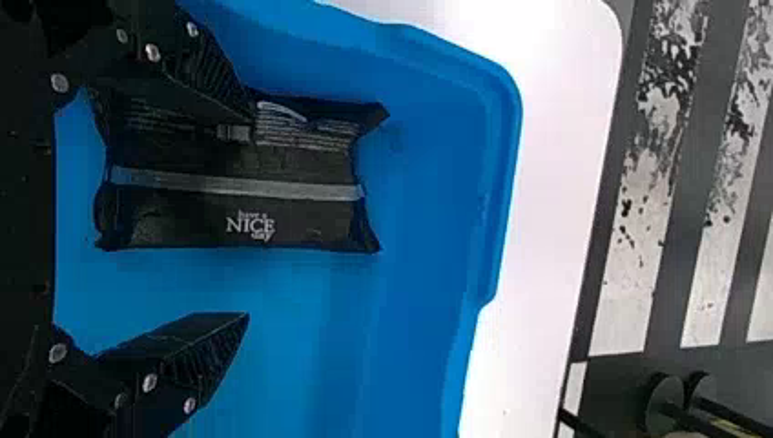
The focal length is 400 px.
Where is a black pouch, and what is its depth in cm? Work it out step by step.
Location: (245, 185)
Edges: (107, 168), (355, 172)
Apparent span = sqrt((355 - 107)^2 + (172 - 168)^2) = 248 px
Actual span ≈ 11.4 cm
Depth = focal length * actual span / apparent span = 400 * 11.4 / 248 = 18.4 cm
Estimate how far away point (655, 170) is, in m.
1.69
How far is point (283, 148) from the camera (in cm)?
19.8
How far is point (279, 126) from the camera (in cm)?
19.7
